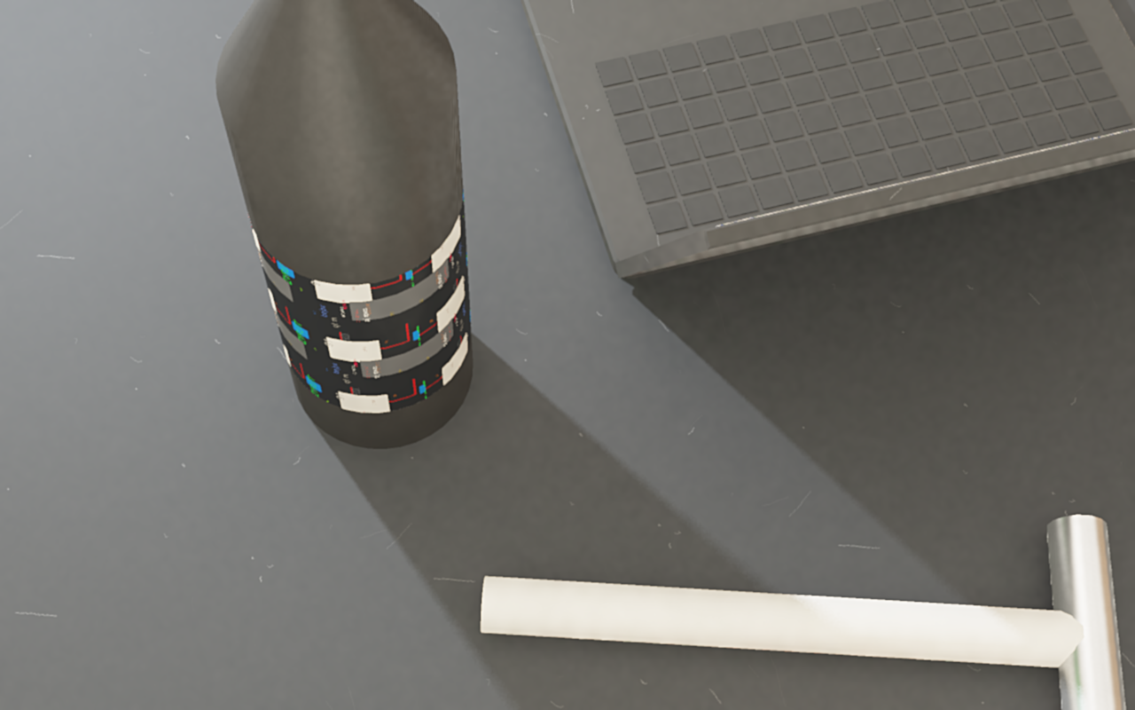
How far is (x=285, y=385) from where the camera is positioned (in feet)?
2.664

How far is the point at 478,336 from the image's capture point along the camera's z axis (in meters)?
0.827

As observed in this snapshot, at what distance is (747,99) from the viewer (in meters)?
0.883

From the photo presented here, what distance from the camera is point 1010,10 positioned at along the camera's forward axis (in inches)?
36.03

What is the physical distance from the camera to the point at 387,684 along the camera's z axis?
74.4 centimetres

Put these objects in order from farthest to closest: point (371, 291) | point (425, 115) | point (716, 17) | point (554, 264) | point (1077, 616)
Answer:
1. point (716, 17)
2. point (554, 264)
3. point (1077, 616)
4. point (371, 291)
5. point (425, 115)

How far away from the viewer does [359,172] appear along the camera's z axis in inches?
23.34

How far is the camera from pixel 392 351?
2.343 feet

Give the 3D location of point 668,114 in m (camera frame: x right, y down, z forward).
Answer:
(0.053, -0.126, 0.877)

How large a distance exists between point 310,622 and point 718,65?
1.202 feet

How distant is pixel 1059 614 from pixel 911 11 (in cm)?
34.9

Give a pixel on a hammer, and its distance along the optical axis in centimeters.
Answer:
(854, 622), 73.6 centimeters

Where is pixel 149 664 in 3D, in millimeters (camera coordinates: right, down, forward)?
(-187, 138, 745)

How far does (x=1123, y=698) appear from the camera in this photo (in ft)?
2.388

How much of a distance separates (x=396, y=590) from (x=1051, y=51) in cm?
45.7

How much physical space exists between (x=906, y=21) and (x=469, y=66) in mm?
240

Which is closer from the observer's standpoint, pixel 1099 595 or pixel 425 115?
pixel 425 115
